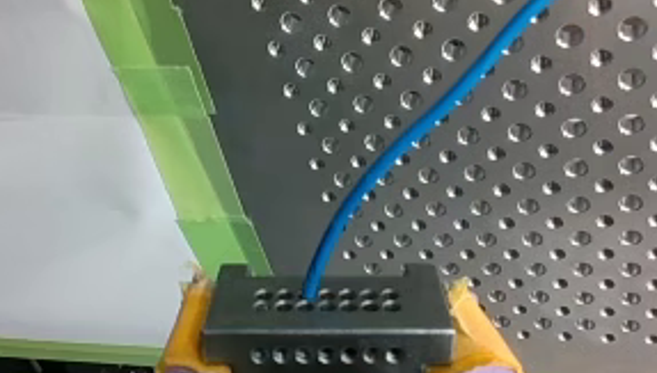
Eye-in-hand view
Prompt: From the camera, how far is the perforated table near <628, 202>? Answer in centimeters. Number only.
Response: 29.5

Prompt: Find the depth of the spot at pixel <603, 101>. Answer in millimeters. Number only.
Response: 267

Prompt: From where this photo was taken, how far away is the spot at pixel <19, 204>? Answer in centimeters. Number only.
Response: 41.2

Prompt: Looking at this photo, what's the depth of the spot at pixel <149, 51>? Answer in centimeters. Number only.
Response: 30.1

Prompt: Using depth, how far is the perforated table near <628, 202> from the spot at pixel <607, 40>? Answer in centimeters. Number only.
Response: 8.0

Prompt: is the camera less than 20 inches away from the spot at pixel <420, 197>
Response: yes

